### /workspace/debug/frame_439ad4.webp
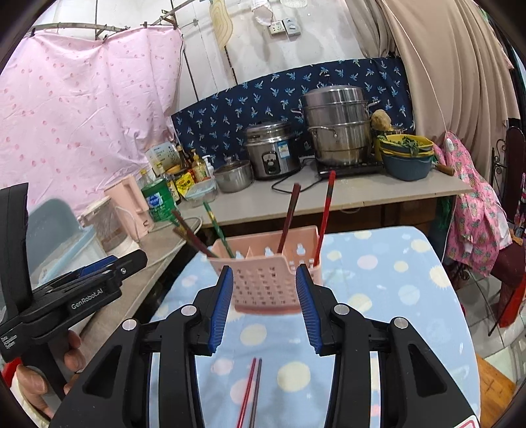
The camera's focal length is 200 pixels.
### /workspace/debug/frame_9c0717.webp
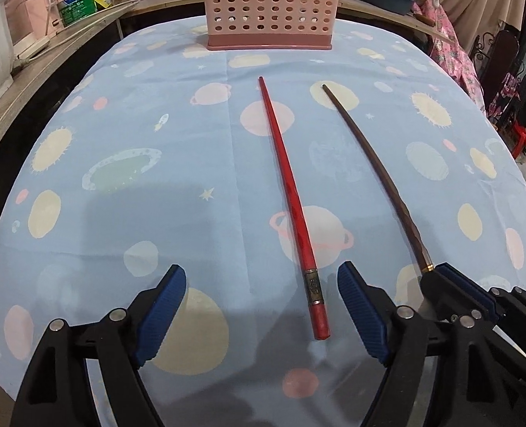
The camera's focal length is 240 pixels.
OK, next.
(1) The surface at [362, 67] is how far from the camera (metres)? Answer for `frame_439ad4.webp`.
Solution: 0.768 m.
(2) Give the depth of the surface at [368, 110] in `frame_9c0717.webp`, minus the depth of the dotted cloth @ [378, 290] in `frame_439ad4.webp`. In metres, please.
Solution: -0.128 m.
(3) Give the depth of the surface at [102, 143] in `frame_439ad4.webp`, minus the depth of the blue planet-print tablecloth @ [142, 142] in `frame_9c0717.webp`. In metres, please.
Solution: 0.454 m.
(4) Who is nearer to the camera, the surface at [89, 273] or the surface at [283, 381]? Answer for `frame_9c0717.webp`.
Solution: The surface at [283, 381].
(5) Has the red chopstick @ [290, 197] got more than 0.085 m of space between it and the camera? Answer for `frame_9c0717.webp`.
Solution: Yes.
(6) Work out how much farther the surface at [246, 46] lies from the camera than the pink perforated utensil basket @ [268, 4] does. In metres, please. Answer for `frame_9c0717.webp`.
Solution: 0.053 m.
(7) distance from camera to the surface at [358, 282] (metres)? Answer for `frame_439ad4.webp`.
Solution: 0.368 m.
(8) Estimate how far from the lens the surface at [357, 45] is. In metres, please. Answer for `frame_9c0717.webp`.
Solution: 0.301 m.
